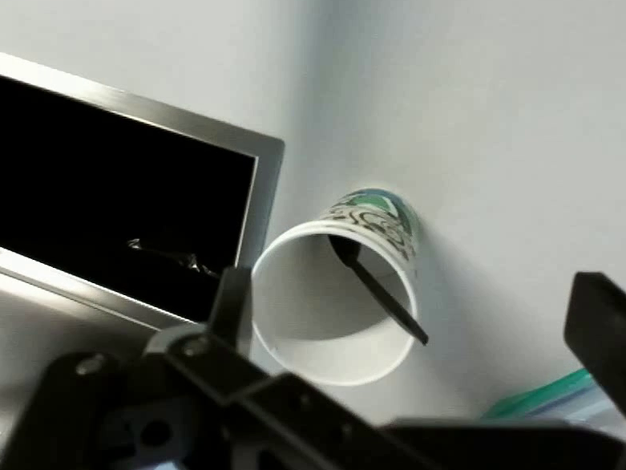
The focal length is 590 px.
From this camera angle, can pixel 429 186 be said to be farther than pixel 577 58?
Yes

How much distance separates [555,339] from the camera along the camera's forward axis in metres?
0.400

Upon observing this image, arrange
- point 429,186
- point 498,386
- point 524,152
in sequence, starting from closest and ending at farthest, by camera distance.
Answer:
point 524,152, point 429,186, point 498,386

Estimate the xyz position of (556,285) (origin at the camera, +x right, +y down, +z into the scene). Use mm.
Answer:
(158, 33, 387)

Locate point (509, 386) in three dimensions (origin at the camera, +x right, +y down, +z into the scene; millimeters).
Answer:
(139, 107, 421)

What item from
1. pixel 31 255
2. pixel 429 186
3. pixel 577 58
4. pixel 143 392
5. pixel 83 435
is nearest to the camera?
pixel 83 435

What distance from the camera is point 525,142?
0.362m

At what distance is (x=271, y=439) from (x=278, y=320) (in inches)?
9.43

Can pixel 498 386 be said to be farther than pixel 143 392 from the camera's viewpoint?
Yes

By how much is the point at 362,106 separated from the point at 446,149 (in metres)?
0.060

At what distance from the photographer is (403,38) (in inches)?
14.18

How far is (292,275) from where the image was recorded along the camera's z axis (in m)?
0.344

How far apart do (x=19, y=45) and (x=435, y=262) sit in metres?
0.349

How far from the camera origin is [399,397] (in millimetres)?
452

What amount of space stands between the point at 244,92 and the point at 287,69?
0.036 meters

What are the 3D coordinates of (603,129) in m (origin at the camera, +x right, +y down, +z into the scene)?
(0.169, -0.062, 0.347)

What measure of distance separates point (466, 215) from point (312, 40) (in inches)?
5.97

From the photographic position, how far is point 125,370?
0.111 meters

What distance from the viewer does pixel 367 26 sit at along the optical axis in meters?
0.364

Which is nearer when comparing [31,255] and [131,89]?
[131,89]

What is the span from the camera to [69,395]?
98 mm

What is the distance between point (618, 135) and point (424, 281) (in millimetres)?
150

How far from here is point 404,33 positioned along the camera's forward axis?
35.9 centimetres
